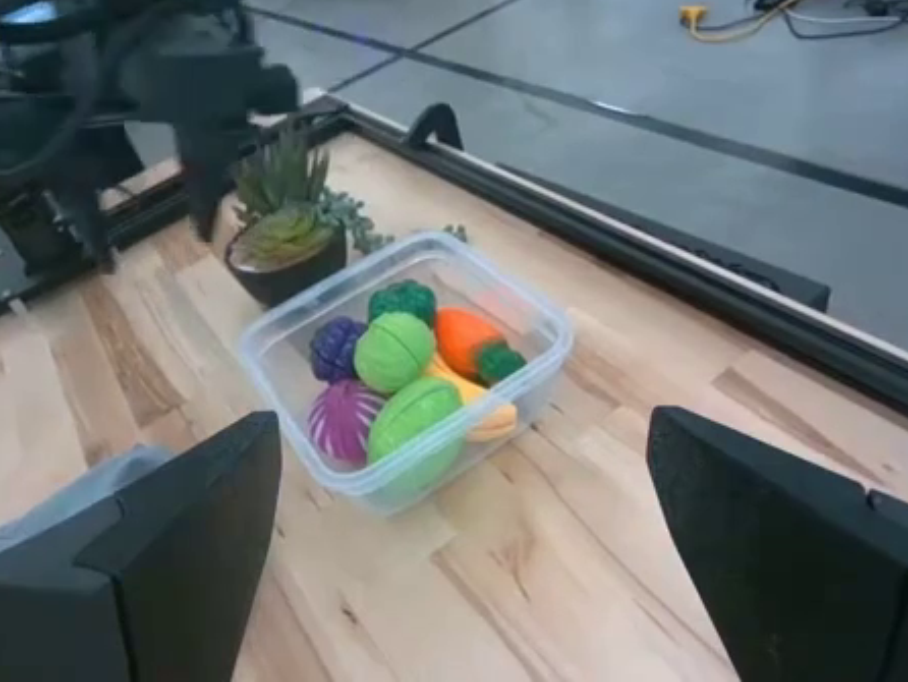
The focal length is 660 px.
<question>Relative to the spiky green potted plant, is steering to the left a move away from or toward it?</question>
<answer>toward</answer>
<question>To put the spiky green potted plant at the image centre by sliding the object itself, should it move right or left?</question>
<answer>right</answer>
